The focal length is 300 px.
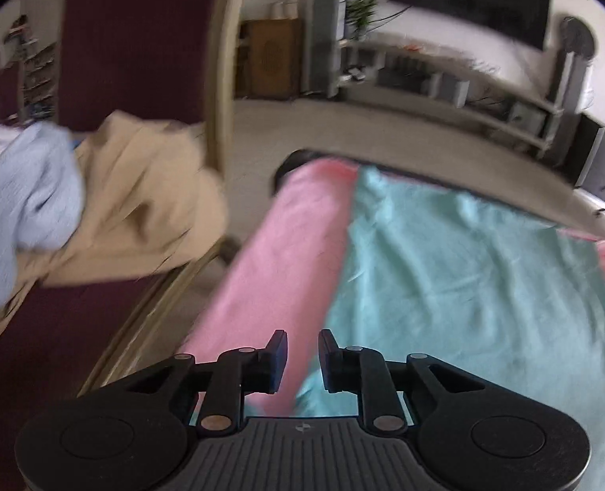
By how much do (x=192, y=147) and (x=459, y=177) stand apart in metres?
1.360

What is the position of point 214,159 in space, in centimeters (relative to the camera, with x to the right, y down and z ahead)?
(-9.6, -9.4, 30.3)

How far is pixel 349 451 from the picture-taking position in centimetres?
4.9

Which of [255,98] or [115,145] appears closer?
[115,145]

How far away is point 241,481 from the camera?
0.040 m

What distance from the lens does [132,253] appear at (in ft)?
0.617

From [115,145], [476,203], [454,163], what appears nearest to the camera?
[115,145]

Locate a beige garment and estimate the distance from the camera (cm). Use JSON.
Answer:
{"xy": [143, 210], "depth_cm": 18.5}

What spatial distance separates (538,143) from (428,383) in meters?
2.330

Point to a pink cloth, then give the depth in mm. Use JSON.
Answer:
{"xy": [286, 245], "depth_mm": 277}

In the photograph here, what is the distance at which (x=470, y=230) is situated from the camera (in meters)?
0.307

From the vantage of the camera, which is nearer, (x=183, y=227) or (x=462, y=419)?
(x=462, y=419)

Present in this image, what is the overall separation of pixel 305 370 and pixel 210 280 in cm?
12.3

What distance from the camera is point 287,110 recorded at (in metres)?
1.776

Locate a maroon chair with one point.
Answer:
(44, 336)

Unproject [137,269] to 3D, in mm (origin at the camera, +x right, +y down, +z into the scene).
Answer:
(-119, 15, 189)

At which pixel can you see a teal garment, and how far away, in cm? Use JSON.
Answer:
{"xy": [460, 285], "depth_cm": 24.6}

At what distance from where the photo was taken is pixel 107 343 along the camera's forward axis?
16.5cm

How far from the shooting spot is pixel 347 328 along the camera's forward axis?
208 millimetres

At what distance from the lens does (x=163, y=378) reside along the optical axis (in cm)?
7.9

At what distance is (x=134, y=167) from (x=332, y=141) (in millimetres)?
1368
